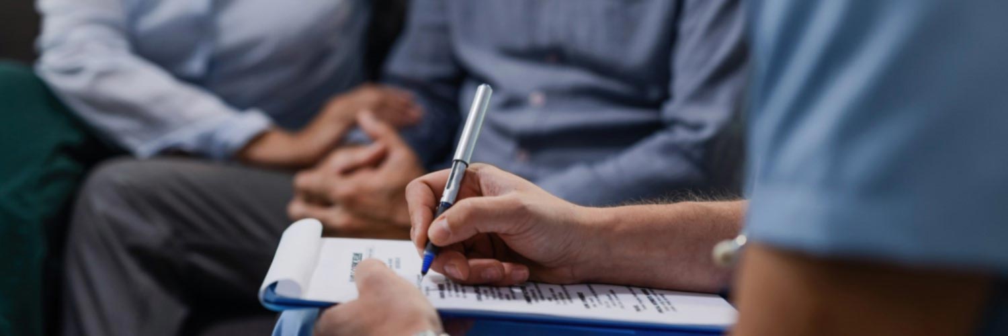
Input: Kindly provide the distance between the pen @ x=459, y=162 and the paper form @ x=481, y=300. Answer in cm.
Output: 11.1 cm.
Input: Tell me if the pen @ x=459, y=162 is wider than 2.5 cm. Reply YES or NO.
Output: NO.
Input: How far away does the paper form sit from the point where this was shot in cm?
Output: 74.7 cm.
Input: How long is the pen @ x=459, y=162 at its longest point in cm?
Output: 13.7 cm.
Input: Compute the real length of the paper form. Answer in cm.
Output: 29.1 cm.
